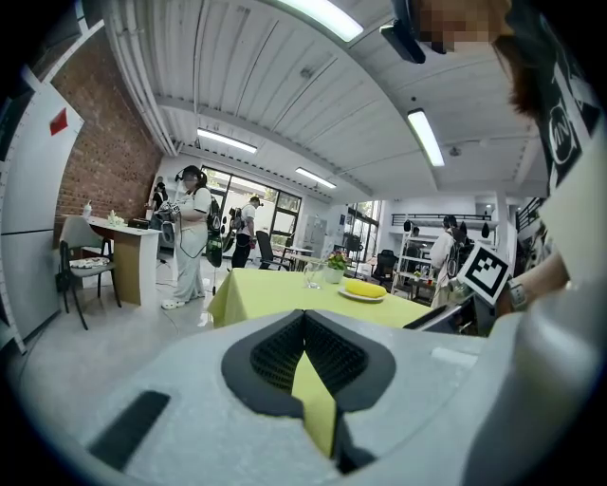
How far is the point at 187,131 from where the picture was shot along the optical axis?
2285 mm

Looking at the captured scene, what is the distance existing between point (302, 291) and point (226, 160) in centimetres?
449.4

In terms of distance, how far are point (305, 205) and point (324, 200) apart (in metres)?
0.784

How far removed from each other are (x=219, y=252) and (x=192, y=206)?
24.23 inches

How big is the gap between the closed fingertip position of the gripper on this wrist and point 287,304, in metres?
0.258

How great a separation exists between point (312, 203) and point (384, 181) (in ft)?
8.120

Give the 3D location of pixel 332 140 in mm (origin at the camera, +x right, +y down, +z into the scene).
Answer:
(539, -1885, 2372)

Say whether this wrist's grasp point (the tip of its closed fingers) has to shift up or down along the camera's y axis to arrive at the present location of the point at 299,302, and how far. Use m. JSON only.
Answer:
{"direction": "down", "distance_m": 0.115}

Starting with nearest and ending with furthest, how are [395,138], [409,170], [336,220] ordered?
[395,138] → [409,170] → [336,220]

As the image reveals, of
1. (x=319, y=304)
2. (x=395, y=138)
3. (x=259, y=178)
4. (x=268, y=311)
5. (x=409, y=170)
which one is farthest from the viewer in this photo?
(x=259, y=178)

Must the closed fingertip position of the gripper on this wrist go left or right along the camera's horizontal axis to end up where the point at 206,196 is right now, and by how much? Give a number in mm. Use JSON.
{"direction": "left", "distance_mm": 1008}

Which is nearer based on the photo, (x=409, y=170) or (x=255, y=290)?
(x=255, y=290)

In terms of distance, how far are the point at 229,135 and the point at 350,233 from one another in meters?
4.697

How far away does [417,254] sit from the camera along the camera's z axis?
2.626 metres

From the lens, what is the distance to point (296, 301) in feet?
1.192

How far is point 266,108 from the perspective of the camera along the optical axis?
70.87 inches

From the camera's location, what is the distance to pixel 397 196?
11.887 ft

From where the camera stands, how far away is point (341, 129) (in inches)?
80.71

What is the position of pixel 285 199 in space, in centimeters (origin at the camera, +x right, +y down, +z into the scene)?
(-62.8, -138.3, 487.3)

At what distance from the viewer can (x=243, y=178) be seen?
409.1 cm

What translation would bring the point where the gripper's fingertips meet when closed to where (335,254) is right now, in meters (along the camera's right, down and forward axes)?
(0.135, 0.017, 0.532)

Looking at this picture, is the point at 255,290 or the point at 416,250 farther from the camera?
the point at 416,250

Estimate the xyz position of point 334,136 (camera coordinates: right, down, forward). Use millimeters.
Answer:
(553, -1882, 2253)

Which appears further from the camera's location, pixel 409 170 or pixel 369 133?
pixel 409 170

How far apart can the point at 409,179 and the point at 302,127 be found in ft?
9.063

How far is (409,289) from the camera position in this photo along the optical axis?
2.323 metres

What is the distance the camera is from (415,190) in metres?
3.181
